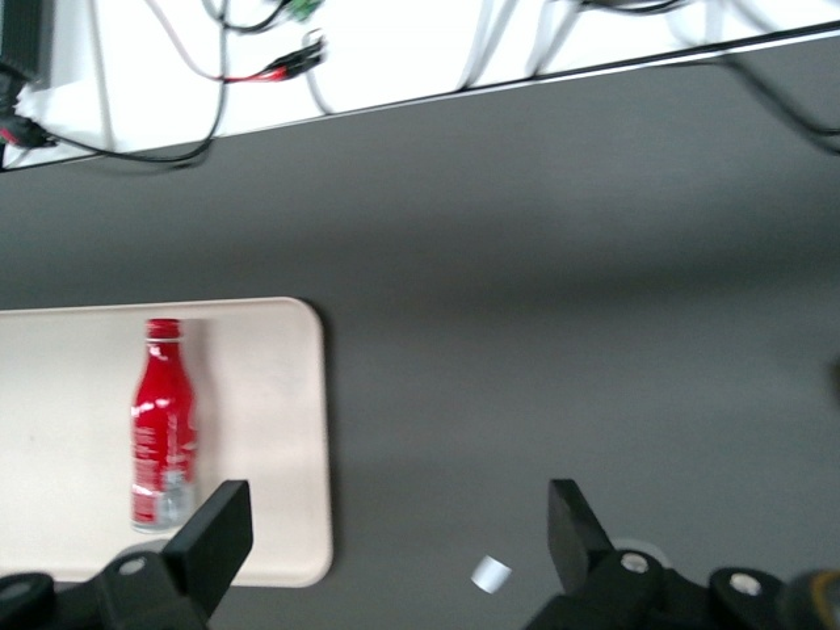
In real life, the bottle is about 7.5 inches long.
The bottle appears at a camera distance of 17.6 inches.
